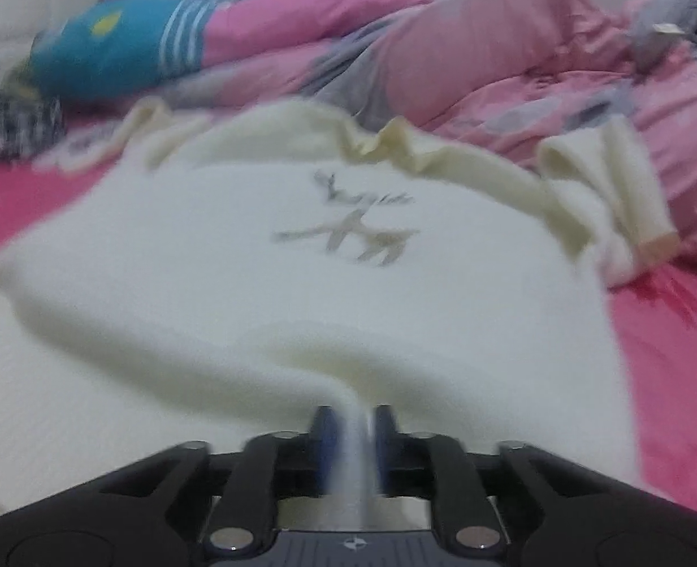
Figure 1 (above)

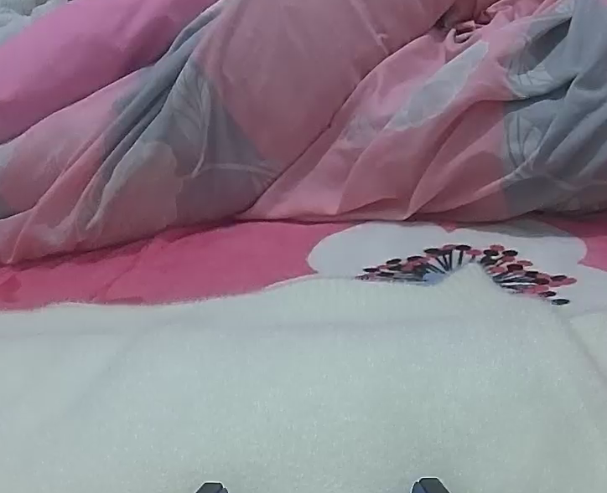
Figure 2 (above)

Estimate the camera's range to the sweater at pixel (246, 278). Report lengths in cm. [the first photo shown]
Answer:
26.0 cm
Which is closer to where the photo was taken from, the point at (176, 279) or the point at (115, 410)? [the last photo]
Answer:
the point at (115, 410)
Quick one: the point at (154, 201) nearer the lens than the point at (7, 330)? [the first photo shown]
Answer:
no
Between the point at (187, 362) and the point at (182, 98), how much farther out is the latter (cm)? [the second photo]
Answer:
28.6 cm
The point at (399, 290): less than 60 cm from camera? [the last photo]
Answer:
yes
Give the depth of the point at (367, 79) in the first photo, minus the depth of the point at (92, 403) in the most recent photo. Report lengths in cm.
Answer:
29.6 cm
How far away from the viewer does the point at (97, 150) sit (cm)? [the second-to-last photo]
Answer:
48.4 cm
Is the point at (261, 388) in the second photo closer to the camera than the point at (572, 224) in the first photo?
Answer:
yes
